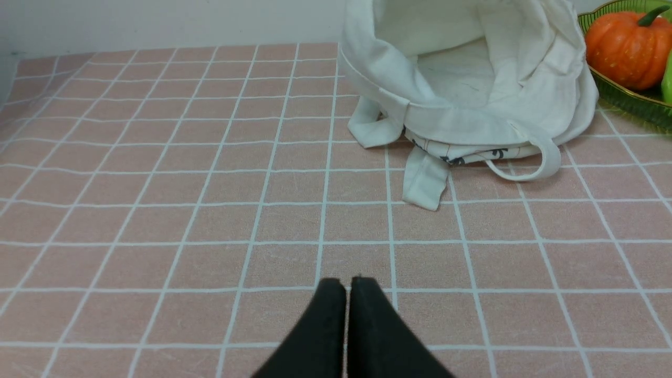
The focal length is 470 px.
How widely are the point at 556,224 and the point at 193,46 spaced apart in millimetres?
432

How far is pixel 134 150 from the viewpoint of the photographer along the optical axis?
0.397 meters

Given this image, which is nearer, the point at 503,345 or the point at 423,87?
the point at 503,345

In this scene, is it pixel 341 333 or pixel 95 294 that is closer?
pixel 341 333

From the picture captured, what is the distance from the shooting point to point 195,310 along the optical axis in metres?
0.275

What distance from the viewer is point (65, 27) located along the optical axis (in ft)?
1.722

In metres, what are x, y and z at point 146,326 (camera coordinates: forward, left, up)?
(0.267, 0.108, -0.074)

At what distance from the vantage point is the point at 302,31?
0.536m

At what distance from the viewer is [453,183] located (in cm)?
34.9

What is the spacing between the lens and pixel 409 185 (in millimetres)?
344

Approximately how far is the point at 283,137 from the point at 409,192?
128 mm

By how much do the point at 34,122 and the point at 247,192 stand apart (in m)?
0.237

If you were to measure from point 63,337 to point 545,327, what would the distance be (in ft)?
0.868

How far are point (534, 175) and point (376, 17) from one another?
15.2 centimetres

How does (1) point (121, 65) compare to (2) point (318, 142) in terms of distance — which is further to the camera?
(1) point (121, 65)

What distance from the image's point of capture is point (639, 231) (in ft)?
1.007

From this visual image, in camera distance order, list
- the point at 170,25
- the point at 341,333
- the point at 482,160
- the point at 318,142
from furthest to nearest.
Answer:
the point at 170,25 → the point at 318,142 → the point at 482,160 → the point at 341,333

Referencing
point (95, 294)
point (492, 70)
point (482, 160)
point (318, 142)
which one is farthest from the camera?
point (492, 70)

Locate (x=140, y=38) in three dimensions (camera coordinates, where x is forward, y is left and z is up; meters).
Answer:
(0.538, 0.223, 0.177)

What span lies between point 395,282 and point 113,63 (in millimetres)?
419

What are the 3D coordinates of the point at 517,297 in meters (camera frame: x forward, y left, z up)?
(0.272, -0.103, -0.059)

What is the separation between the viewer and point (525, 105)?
1.306ft

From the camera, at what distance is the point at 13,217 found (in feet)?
1.119
